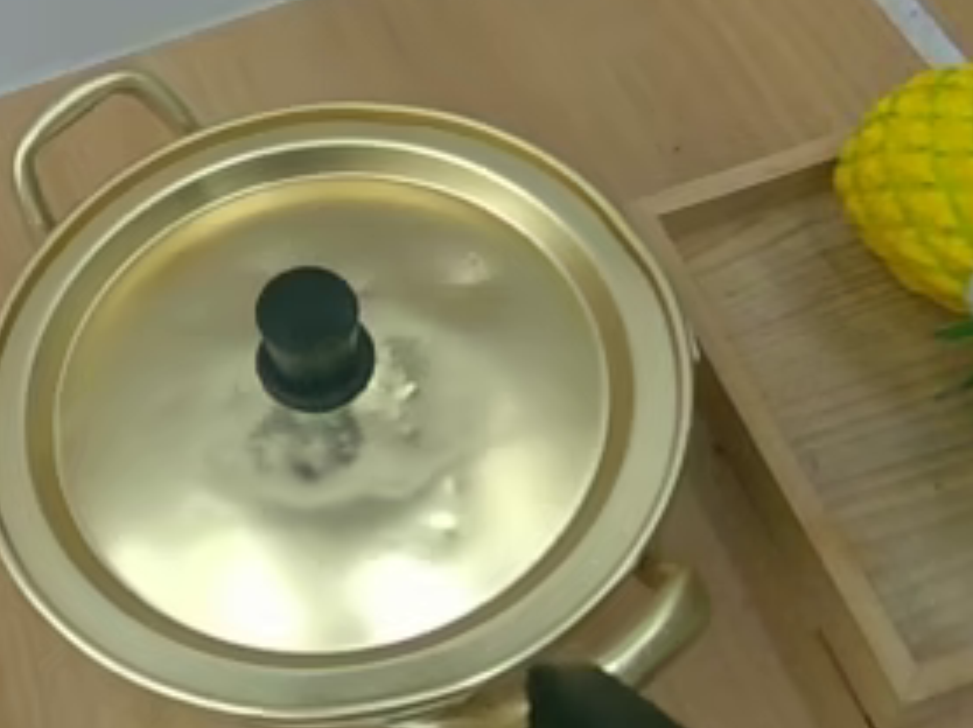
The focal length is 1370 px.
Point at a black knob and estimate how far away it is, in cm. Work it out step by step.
Pixel: (320, 334)
Edge pixels: (316, 267), (316, 414)
Span in the image = 414 - 267 = 147 px
True span ≈ 3.4 cm
Depth = focal length · true span / span in the image = 1370 · 3.4 / 147 = 31.7 cm
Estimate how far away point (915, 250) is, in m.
0.356
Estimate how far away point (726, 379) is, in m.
0.366
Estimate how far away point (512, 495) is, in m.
0.305
